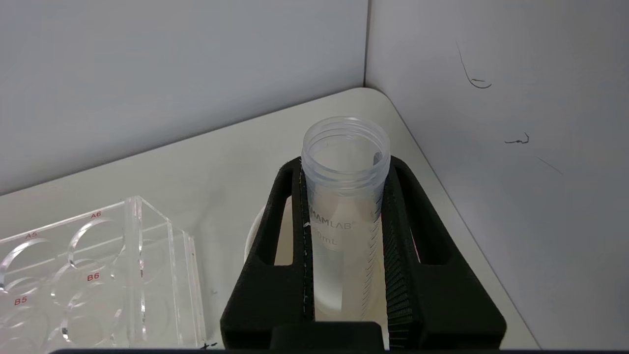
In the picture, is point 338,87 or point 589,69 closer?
point 589,69

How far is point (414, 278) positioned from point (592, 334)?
11.9 centimetres

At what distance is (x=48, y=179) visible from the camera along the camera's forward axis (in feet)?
0.969

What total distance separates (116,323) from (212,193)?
125mm

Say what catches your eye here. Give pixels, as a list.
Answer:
- empty clear test tube (344, 217)

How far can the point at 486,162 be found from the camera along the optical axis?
185mm

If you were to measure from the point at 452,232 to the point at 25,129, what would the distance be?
0.337 m

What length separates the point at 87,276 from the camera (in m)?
0.167

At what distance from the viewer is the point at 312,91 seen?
0.317 meters

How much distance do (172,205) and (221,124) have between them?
0.307 ft

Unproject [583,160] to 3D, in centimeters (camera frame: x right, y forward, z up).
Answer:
(10.5, 12.4, 0.8)

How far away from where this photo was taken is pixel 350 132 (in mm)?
161

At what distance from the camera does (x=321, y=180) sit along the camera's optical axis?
5.61 inches

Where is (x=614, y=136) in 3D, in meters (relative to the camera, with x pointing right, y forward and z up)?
(0.104, 0.111, 0.016)

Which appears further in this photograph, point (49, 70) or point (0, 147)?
point (0, 147)

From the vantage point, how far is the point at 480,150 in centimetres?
18.6

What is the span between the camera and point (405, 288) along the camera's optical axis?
0.102 meters

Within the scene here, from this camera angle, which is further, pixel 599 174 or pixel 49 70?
pixel 49 70
